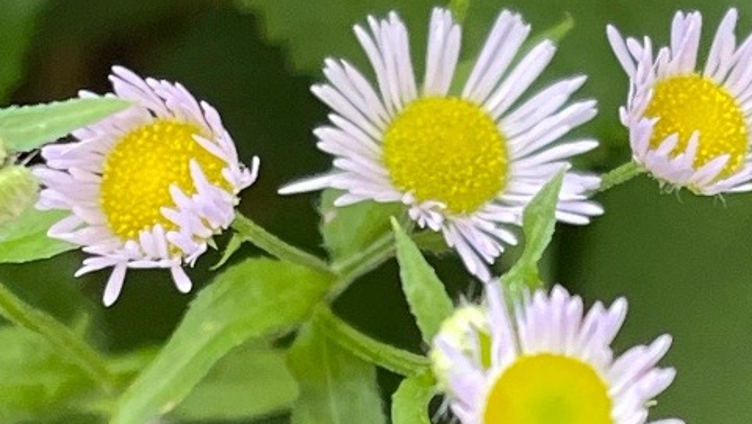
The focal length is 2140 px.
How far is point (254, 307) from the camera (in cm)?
12.4
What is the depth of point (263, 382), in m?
0.136
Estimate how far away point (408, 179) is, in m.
0.125
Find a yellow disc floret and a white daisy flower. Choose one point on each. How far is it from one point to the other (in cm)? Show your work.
Yellow disc floret: at (549, 418), depth ≈ 10.9 cm
White daisy flower: at (452, 135), depth ≈ 12.7 cm
Offset across the image ≈ 1.5 cm
Depth offset = 12.7 - 10.9 = 1.8 cm
Total distance = sqrt(offset across the image^2 + depth offset^2) = sqrt(1.5^2 + 1.8^2) = 2.3 cm
